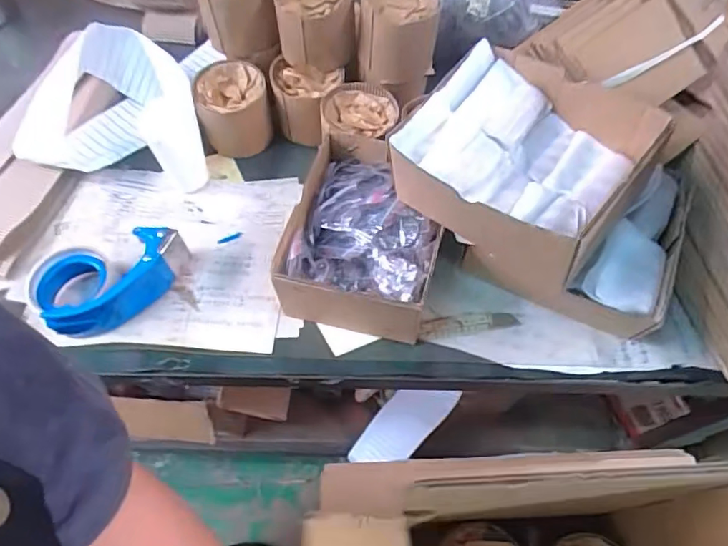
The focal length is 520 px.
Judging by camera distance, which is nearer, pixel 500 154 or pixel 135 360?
pixel 500 154

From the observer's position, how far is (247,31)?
0.64 meters

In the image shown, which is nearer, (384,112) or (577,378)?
(577,378)

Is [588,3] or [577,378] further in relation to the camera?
[588,3]

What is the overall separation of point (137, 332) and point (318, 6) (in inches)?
16.36

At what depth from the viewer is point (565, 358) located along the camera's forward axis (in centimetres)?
55.1

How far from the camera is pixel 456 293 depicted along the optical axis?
1.920ft

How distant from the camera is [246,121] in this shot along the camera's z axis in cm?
63.3

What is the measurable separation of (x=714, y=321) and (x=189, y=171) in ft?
2.04

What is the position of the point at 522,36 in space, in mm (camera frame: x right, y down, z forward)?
(199, -296, 658)

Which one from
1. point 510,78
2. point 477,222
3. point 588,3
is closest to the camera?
point 477,222

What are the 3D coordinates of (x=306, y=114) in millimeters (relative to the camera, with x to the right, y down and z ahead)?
(-71, -196, 648)

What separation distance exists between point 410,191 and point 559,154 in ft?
0.48

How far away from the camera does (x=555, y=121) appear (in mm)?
512

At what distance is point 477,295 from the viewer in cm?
58.2

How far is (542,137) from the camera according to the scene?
0.51 m

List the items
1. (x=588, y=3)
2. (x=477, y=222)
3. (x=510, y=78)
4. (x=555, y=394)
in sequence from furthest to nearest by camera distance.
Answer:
(x=555, y=394) > (x=588, y=3) > (x=510, y=78) > (x=477, y=222)

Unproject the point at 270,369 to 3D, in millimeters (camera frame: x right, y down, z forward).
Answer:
(-98, 101, 546)

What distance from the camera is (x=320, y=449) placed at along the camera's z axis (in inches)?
36.21

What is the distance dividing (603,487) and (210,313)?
0.41m

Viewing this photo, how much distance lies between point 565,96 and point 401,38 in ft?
0.68

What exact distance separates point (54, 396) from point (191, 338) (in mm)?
265

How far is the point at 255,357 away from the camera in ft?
1.80
